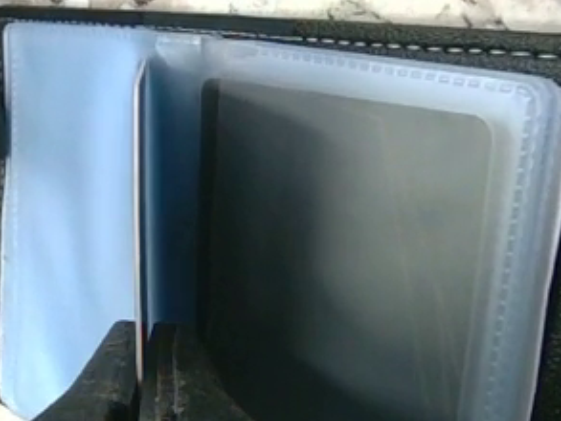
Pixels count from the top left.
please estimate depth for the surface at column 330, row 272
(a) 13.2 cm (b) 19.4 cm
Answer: a
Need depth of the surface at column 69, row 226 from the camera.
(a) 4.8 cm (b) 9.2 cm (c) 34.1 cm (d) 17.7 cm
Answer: d
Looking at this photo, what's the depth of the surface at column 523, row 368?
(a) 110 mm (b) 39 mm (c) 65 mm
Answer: a
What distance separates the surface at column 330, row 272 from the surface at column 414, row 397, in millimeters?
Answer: 23 mm
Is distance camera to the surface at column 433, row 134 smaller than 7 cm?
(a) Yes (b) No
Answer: b
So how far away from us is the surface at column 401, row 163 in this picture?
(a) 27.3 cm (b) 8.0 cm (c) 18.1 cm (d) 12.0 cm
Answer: d
